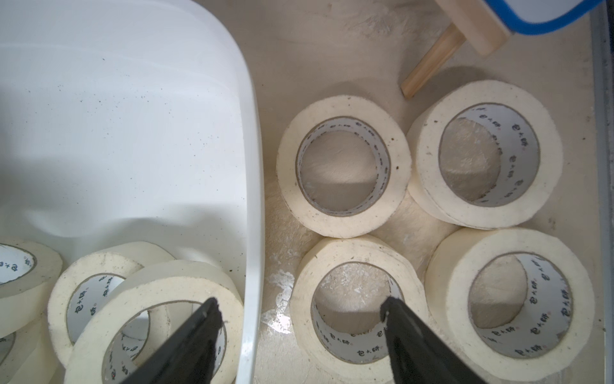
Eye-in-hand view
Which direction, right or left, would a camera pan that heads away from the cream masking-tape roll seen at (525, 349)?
Left
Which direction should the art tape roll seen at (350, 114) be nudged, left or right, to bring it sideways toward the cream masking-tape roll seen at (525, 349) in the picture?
Right
